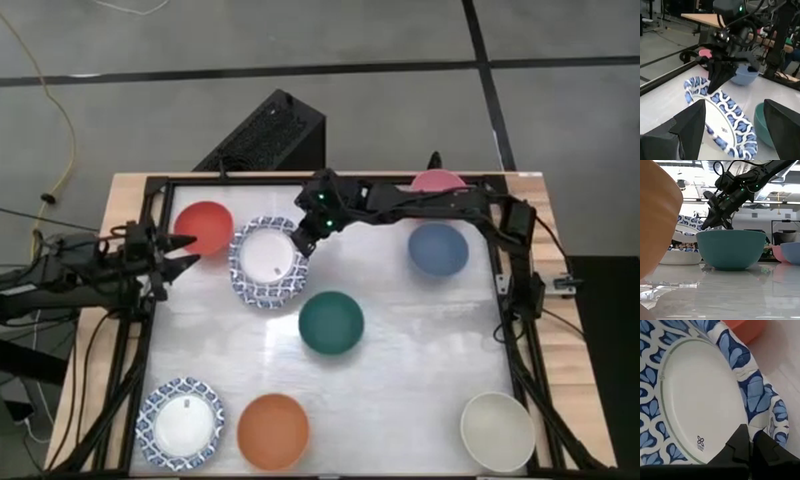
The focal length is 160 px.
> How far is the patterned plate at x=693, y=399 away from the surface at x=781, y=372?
155 millimeters
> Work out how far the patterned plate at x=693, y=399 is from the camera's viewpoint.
172 millimeters
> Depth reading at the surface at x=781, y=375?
251 millimeters
